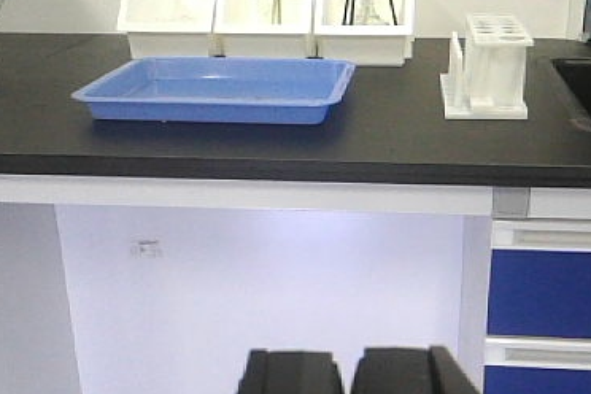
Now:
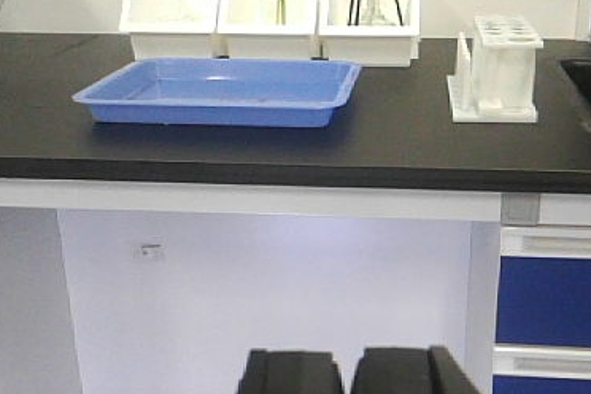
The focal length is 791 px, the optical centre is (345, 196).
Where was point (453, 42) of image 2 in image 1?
[446, 41]
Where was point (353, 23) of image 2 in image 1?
[348, 22]
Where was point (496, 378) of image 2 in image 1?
[487, 369]
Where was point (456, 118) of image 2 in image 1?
[448, 115]
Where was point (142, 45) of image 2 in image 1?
[140, 44]
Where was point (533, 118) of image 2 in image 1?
[523, 115]
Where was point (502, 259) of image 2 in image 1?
[494, 252]
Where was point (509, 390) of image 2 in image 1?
[500, 380]
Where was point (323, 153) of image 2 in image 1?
[318, 149]
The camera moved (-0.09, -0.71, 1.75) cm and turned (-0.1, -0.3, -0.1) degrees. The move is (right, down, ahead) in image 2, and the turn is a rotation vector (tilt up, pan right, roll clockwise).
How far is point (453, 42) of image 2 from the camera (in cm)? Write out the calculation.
Same point in image 1: (446, 41)
Lens distortion: small
Corrected for the turn = (446, 41) rotated by (0.1, 0.3, 0.1) degrees = (451, 40)
Disparity in x = 451 − 453 = -2 px, too small to triangulate
Depth ≈ 142.4 cm
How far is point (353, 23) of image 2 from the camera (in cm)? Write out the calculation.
Same point in image 1: (348, 22)
Lens distortion: small
Corrected for the turn = (348, 22) rotated by (0.1, 0.3, 0.1) degrees = (352, 21)
Disparity in y = 21 − 23 = -2 px, too small to triangulate
Depth ≈ 125.7 cm
